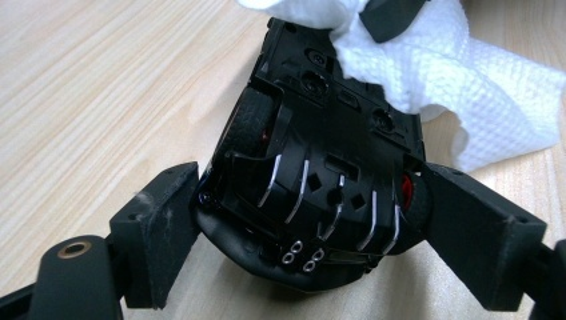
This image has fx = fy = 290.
(1) How much distance separates the camera from the surface at (215, 184)? Report lengths in m. Leave out the unit.
Solution: 0.076
(2) How much distance separates the camera from the toy car near (314, 180)? Report lengths in m. Leave out the unit.
Solution: 0.073
(3) How much distance separates the camera from the surface at (106, 92)? Report lengths in m. Leave out the unit.
Solution: 0.174
